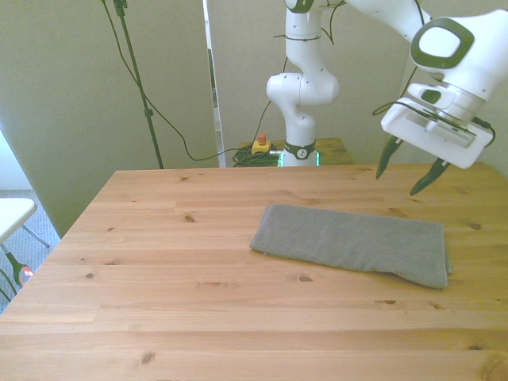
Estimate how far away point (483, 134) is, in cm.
59.9
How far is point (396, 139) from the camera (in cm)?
64.0
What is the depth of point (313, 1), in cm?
80.3
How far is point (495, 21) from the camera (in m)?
0.521
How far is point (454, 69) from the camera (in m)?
0.568
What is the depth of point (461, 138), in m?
0.612
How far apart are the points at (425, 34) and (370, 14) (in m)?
0.185
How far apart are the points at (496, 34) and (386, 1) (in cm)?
25.7
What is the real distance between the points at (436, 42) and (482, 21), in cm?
7.2
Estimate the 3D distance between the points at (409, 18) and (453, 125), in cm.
29.7
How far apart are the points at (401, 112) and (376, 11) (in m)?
0.274
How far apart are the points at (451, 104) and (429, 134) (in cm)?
6.8
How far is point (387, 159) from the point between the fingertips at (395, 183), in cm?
6.7
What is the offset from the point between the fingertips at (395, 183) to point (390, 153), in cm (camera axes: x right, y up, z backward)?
-2.6, 6.3, 3.6
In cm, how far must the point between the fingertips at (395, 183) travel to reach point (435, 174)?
7.9
